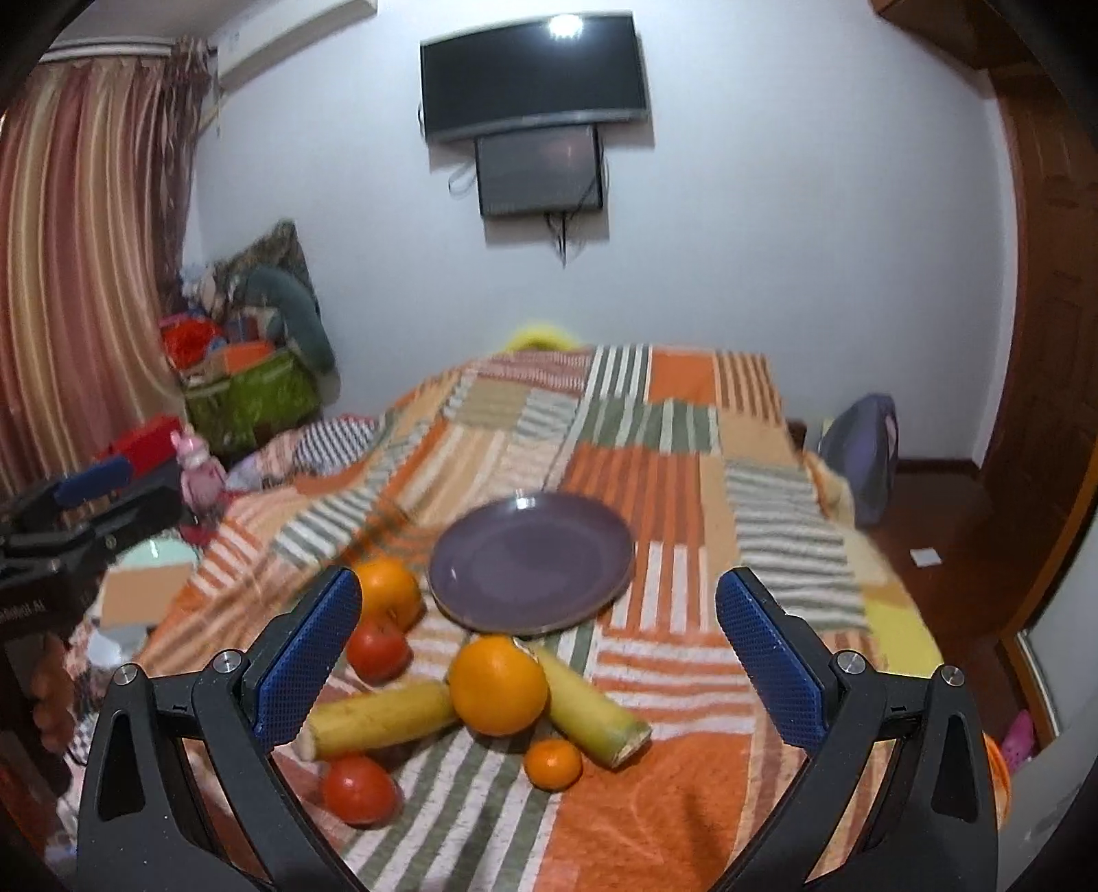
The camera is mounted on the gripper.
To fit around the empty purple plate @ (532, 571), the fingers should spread 193 millimetres.
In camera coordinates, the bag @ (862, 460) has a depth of 1106 millimetres.
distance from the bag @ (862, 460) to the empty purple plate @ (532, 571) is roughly 1310 millimetres
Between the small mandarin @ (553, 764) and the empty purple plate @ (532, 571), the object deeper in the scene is the empty purple plate.
